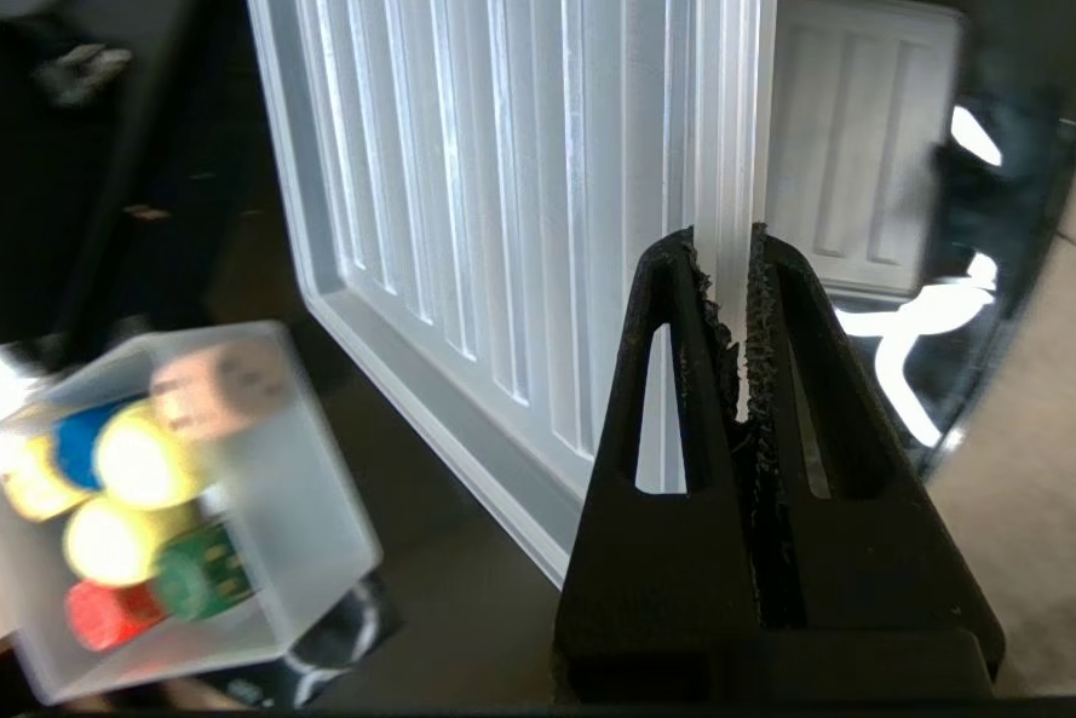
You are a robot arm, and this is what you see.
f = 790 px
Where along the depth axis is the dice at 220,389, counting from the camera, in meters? 0.430 meters.
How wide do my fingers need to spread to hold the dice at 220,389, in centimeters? 4.9 centimeters.
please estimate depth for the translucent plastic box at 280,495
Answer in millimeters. 439 millimeters.
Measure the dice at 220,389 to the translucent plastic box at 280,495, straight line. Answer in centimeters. 6.8 centimeters.
